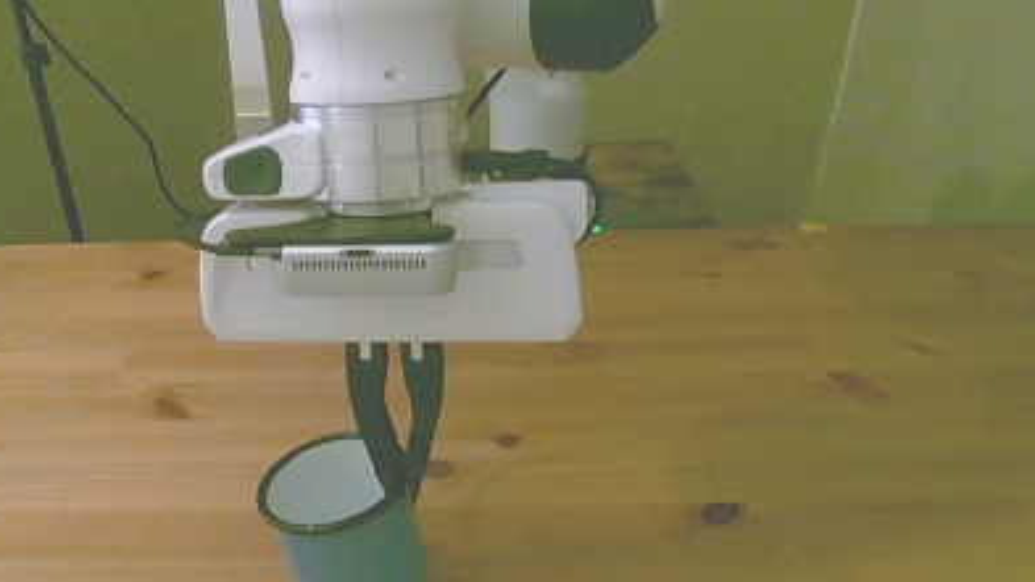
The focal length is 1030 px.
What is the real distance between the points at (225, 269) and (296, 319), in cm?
4.5
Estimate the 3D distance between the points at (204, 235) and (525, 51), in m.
0.191
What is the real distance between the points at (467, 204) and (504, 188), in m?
0.021
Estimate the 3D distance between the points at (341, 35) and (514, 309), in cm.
15.8
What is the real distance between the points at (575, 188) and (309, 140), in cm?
13.2
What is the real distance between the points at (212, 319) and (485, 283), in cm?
14.7
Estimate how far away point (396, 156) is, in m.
0.478
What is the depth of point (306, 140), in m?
0.487
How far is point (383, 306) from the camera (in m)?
0.528
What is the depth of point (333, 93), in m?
0.475
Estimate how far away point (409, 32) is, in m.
0.467
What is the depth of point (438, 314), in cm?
52.4
